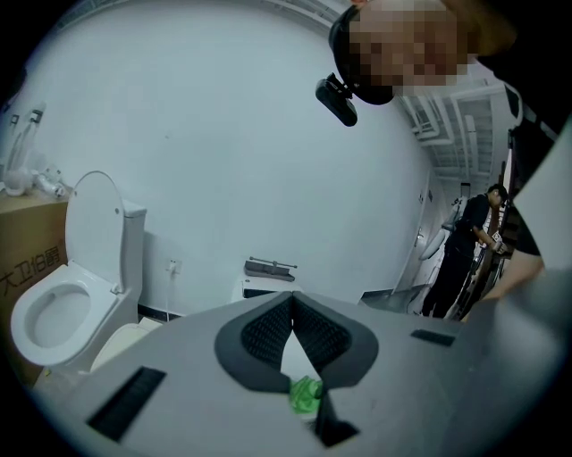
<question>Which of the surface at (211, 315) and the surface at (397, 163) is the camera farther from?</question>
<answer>surface at (397, 163)</answer>
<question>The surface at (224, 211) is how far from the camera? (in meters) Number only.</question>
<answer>0.617</answer>
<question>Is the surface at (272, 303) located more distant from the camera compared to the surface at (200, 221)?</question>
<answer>no</answer>
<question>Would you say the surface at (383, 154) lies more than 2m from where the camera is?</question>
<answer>no</answer>
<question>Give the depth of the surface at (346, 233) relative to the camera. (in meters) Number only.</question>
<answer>0.938</answer>
